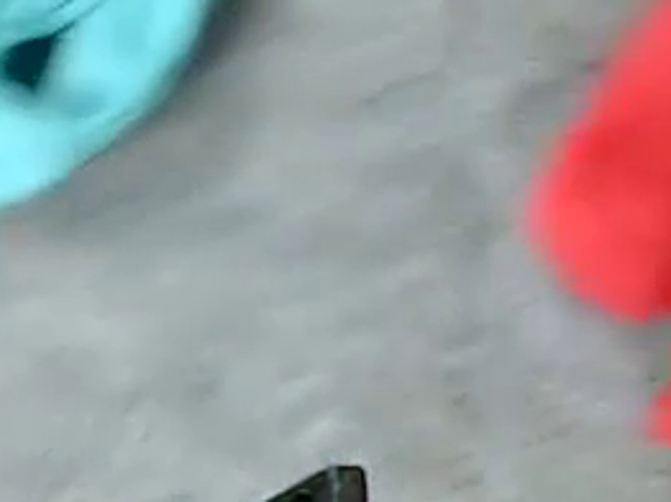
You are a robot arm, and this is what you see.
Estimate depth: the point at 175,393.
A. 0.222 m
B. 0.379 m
A.
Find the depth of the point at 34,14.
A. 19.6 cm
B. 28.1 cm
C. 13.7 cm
A.
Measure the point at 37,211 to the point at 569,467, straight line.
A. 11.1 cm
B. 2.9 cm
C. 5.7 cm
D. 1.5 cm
A.
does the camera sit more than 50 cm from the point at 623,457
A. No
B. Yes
A.
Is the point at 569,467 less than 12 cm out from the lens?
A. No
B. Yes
A.
